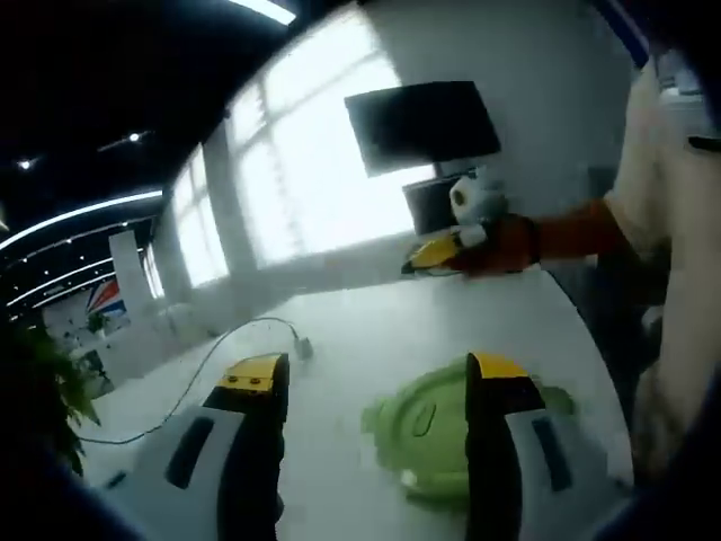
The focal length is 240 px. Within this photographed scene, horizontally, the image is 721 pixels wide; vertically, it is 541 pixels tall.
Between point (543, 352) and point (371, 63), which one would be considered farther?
point (371, 63)

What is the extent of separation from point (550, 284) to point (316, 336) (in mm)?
668

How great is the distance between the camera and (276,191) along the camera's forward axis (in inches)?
71.13

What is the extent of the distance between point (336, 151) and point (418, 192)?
33.05 inches

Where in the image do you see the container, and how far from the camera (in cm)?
(450, 435), 16.1 cm

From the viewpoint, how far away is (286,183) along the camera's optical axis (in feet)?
5.73

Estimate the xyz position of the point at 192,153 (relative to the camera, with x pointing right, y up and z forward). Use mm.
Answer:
(-2509, 1498, 2422)

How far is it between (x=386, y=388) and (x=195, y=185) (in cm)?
339.9

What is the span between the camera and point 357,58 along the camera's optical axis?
1247 millimetres

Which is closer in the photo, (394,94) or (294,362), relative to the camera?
(294,362)

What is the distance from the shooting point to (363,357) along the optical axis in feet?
1.56

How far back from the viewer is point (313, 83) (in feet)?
4.74

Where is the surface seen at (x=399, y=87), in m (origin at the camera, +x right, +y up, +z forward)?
(0.129, 0.742, 0.824)

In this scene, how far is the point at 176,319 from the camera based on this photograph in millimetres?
1952

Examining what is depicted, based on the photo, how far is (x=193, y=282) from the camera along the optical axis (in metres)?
3.03

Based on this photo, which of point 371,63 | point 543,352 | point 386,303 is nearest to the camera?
point 543,352

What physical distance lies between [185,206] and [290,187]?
2.37 m

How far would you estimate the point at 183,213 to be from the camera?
2.80 meters
